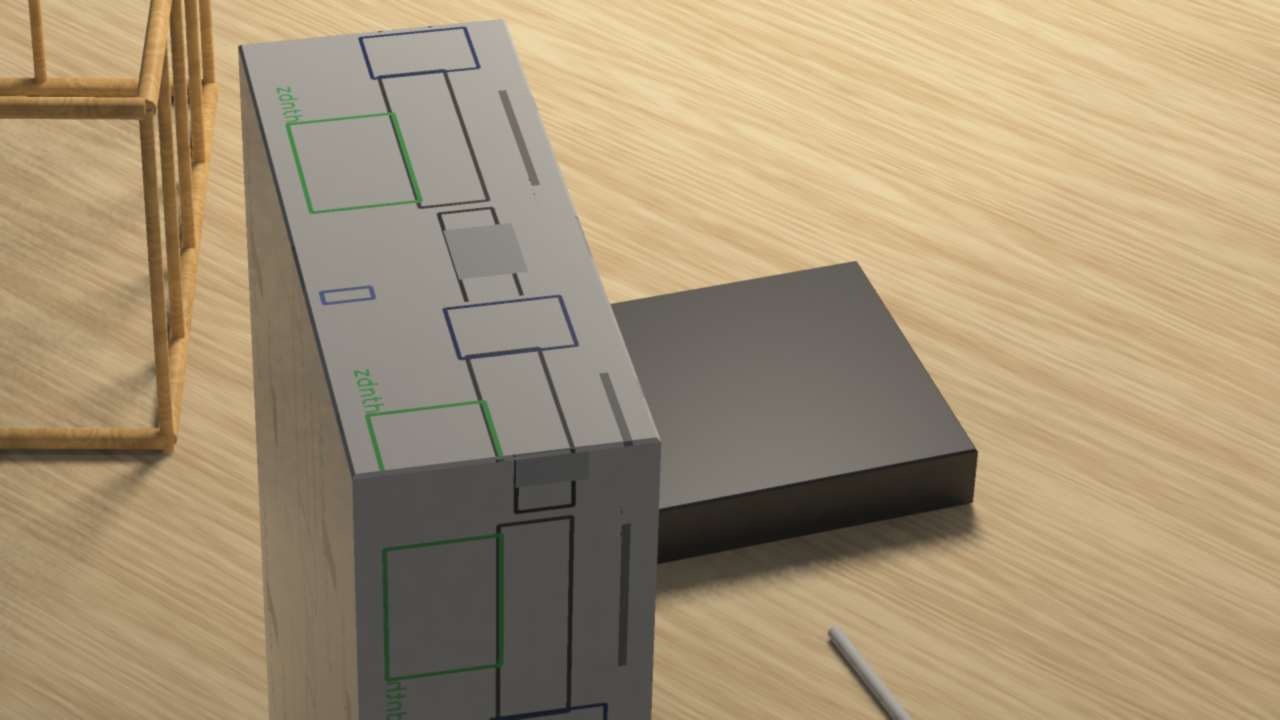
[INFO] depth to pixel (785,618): 105.5 cm
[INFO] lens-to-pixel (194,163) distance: 121.5 cm
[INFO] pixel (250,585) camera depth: 106.1 cm
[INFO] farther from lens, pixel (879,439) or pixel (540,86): Pixel (540,86)
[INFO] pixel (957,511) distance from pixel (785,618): 7.1 cm
